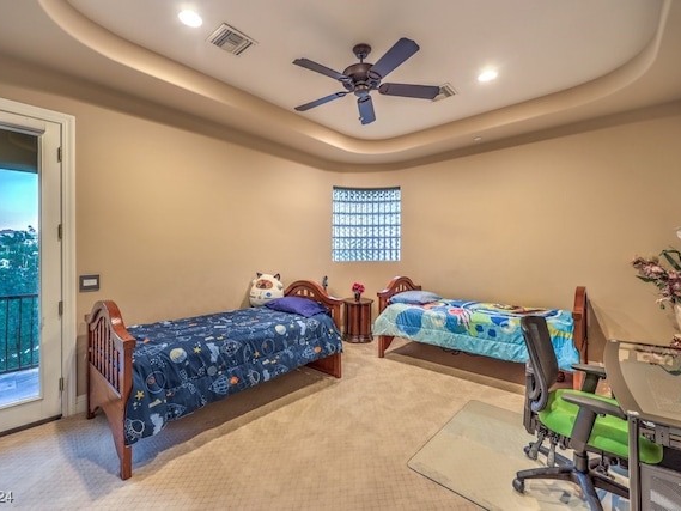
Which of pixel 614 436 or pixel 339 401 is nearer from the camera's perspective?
pixel 614 436

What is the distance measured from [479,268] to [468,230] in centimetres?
53

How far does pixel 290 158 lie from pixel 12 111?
276cm

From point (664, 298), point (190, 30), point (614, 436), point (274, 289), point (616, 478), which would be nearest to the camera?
point (614, 436)

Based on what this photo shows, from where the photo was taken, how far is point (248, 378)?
2.61m

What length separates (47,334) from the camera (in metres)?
2.47

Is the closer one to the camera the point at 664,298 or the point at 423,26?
the point at 423,26

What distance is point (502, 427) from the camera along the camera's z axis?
257 cm

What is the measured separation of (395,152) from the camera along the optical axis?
15.5 ft

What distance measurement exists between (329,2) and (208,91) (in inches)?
57.0

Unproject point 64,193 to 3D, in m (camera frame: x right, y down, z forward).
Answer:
(-2.17, -0.49, 2.52)

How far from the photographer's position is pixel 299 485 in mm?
1898

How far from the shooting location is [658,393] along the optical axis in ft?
5.00

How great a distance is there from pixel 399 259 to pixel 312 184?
5.67ft

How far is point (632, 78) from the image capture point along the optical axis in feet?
9.38

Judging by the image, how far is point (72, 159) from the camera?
257 cm

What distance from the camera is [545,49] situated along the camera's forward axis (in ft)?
8.80

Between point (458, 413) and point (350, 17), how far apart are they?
3104 mm

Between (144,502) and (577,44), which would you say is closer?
(144,502)

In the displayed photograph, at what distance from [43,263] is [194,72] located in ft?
6.58

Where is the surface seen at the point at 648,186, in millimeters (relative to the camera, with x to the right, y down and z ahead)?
(3035, -686, 3422)

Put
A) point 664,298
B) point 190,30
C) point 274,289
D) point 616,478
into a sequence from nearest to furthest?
point 616,478 → point 190,30 → point 664,298 → point 274,289

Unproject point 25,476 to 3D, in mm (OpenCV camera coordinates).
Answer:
(-1845, 1297, 1875)
